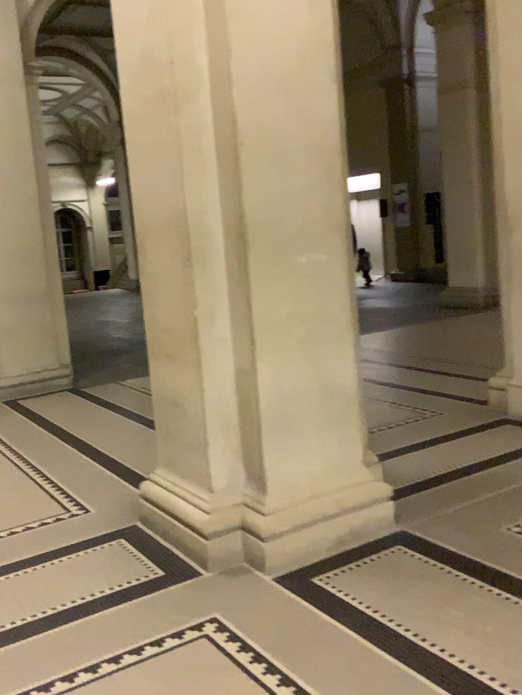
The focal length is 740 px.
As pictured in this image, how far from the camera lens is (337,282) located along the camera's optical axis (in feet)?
10.8

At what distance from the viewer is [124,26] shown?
3156mm

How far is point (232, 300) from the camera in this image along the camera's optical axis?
10.3ft

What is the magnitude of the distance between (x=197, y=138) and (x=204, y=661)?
1980 mm

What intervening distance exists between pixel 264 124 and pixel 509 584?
6.64ft

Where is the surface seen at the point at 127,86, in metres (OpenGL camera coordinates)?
(-0.59, 1.16, -3.20)

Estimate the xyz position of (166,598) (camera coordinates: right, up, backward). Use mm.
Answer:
(-372, -978, -2955)

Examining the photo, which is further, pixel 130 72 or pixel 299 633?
pixel 130 72

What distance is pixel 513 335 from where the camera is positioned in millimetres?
5037

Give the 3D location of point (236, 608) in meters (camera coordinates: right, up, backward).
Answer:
(-0.09, -0.97, -2.84)

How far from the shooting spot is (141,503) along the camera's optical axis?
155 inches

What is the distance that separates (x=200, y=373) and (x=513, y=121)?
112 inches

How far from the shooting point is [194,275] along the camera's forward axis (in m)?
3.13

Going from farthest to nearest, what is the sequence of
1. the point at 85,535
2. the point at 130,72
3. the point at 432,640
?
the point at 85,535
the point at 130,72
the point at 432,640

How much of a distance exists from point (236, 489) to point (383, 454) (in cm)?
141

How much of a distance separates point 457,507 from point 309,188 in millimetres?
1660

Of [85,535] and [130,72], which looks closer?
[130,72]

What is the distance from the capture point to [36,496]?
419 cm

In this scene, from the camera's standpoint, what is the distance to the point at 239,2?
2.90 meters

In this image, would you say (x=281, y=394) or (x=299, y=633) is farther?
(x=281, y=394)

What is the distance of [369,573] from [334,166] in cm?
171

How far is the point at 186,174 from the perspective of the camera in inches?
122

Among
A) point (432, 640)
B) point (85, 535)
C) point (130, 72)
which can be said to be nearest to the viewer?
point (432, 640)
